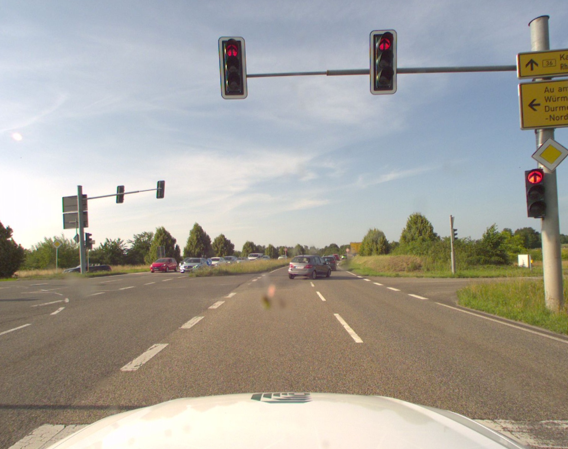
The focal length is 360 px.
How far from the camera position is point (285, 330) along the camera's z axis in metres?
7.35

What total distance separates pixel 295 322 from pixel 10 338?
18.7 feet

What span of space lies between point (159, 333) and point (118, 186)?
24934 mm

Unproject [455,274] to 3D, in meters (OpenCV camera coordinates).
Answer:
(11.32, 3.28, 23.82)

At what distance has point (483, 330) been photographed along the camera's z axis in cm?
719

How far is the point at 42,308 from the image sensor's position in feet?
35.7

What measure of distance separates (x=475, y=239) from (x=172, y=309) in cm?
2754

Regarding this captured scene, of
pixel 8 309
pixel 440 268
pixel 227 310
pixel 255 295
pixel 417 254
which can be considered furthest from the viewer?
pixel 417 254

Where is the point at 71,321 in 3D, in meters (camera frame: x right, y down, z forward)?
(-5.18, 2.34, 8.47)

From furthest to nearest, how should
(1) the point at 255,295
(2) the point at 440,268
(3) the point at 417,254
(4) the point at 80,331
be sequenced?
(3) the point at 417,254 > (2) the point at 440,268 > (1) the point at 255,295 > (4) the point at 80,331

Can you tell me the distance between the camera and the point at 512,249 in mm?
28793

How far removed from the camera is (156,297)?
1345 centimetres

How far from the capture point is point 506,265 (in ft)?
93.7

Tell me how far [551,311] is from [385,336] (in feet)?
14.8

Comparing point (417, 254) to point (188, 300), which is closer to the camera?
point (188, 300)

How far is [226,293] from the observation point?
1482 centimetres

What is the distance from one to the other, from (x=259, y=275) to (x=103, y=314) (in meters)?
18.8

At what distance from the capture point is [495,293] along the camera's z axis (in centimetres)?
1091

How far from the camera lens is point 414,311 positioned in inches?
378

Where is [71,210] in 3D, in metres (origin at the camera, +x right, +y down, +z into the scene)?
(-17.55, -1.13, 29.59)

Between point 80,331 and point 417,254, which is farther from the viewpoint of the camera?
point 417,254

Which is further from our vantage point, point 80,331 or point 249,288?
point 249,288

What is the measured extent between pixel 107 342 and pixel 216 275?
842 inches
